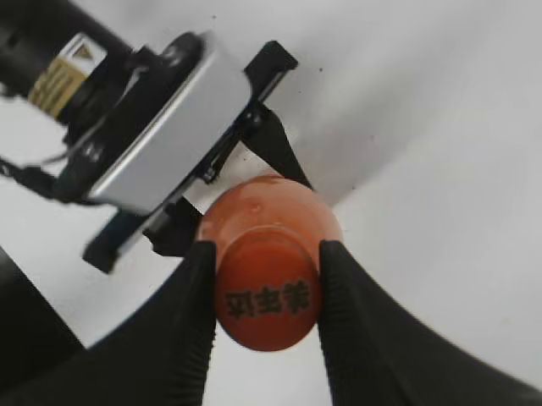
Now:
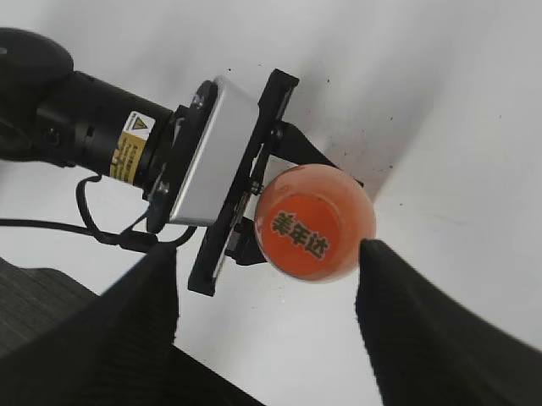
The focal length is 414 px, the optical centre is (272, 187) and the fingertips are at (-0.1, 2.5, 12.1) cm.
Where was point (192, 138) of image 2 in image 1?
[151, 106]
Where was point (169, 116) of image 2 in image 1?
[127, 55]
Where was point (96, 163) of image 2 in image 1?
[12, 78]
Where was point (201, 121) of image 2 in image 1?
[170, 84]
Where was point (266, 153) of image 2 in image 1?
[235, 138]
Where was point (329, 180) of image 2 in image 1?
[307, 212]
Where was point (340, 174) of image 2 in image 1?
[318, 205]
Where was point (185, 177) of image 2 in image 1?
[125, 151]
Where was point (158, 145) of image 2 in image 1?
[102, 86]
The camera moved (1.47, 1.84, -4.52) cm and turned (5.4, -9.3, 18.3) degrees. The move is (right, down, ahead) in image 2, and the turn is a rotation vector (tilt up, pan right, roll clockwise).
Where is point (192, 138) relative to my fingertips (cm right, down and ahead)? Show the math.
Match in image 1: (151, 106)
Lens distortion: small
With the camera's turn undone = (151, 106) rotated by (-5.4, 9.3, -18.3) degrees = (209, 177)
Disparity in y = 177 - 138 = 39 px
Pixels from centre = 177 - 187 = -10 px
Depth = (focal length * move down - pixels from centre * move ahead) / disparity = (414 * 1.84 - (-10) * (-4.52)) / 39 = (761.76 - 45.2) / 39 = 716.56 / 39 = 18.4 cm
Right of the camera = (x - centre x) * depth / focal length = (192 - 272) * 18.4 / 414 = -3.6 cm
Down from the camera = (y - centre y) * depth / focal length = (138 - 187) * 18.4 / 414 = -2.2 cm
Offset = (right, down, depth) - fingertips = (-3.6, -2.2, 18.4) - (-0.1, 2.5, 12.1) = (-3.5, -4.7, 6.3) cm
If I closed now, would that point be between the fingertips? no
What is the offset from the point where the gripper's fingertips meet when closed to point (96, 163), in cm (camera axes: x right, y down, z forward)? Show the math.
Match in image 1: (12, 78)
Lens distortion: small
With the camera's turn undone = (12, 78) rotated by (-5.4, 9.3, -18.3) degrees = (86, 194)
Disparity in y = 194 - 163 = 31 px
Pixels from centre = 194 - 187 = 7 px
Depth = (focal length * move down - pixels from centre * move ahead) / disparity = (414 * 1.84 - 7 * (-4.52)) / 31 = (761.76 - (-31.64)) / 31 = 793.4 / 31 = 25.6 cm
Right of the camera = (x - centre x) * depth / focal length = (96 - 272) * 25.6 / 414 = -10.9 cm
Down from the camera = (y - centre y) * depth / focal length = (163 - 187) * 25.6 / 414 = -1.5 cm
Offset = (right, down, depth) - fingertips = (-10.9, -1.5, 25.6) - (-0.1, 2.5, 12.1) = (-10.8, -4.0, 13.5) cm
If I closed now, would that point be between the fingertips? no
